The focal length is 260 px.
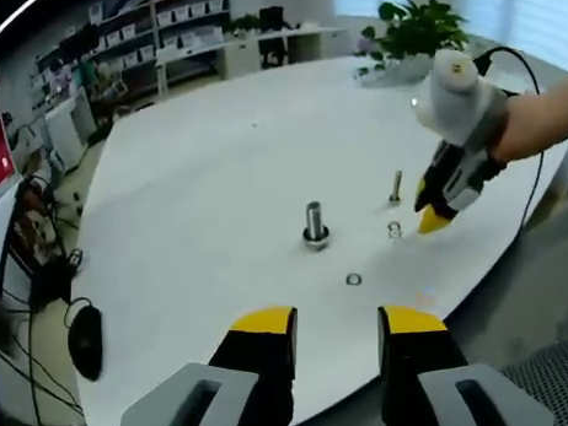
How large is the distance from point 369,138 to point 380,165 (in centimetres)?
10.9

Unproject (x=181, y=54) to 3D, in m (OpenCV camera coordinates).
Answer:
(-1.221, -1.675, 2.329)

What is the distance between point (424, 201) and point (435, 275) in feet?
0.326

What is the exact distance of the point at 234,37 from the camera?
2.858 meters

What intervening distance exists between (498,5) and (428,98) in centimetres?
252.5

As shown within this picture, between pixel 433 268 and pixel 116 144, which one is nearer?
pixel 433 268

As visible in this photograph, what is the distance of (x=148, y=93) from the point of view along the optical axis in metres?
4.101

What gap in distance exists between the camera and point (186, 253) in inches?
14.90

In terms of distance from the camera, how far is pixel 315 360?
24.6 cm

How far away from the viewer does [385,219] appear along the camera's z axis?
1.218 feet

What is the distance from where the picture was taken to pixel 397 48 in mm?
736

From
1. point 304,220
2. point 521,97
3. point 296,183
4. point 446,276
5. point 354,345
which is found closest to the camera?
point 521,97

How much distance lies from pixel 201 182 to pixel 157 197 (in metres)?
0.098

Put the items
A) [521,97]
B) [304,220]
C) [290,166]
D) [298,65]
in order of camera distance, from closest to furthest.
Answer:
[521,97] → [304,220] → [290,166] → [298,65]

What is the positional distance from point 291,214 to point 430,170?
0.217 meters

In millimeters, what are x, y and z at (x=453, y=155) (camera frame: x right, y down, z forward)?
(184, -62, 238)

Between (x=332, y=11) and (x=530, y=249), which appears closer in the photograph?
(x=530, y=249)

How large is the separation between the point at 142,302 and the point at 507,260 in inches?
20.75

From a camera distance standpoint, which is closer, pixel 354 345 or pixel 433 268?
pixel 354 345

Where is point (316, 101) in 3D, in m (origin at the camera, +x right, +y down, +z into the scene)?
(0.092, -0.341, 0.742)

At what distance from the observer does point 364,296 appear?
11.42 inches

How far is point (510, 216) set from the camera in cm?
32.2

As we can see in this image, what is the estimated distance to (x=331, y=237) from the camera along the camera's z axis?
0.363 meters
